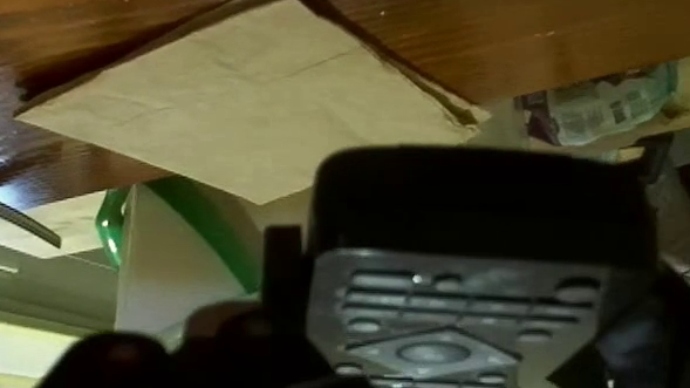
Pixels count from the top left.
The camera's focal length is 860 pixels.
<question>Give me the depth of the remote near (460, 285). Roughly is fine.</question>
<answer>5in</answer>
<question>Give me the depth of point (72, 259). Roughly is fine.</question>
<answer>64in</answer>
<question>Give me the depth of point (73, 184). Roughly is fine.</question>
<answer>17in</answer>
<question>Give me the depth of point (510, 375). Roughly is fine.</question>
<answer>6in</answer>
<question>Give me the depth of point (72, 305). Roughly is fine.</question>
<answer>63in</answer>
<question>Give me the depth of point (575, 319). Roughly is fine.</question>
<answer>6in</answer>
